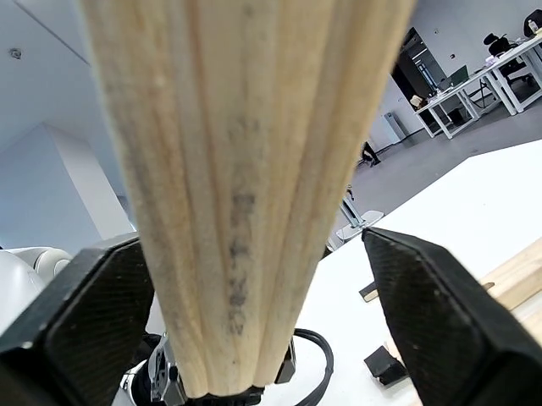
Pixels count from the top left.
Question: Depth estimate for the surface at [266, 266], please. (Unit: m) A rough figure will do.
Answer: It's 0.06 m away.

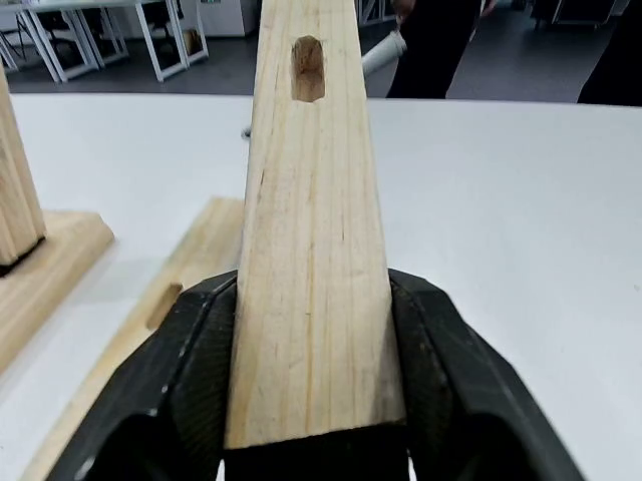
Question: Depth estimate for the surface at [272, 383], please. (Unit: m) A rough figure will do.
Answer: It's 0.07 m away.

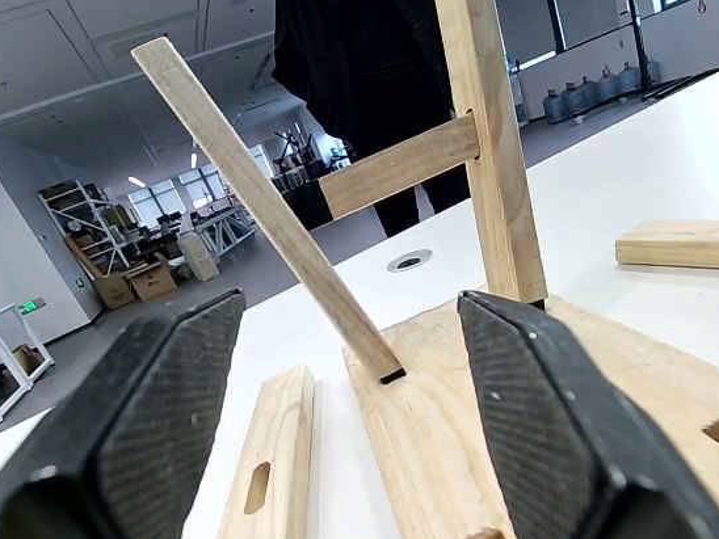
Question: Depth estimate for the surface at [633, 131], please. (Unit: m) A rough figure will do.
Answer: It's 0.64 m away.

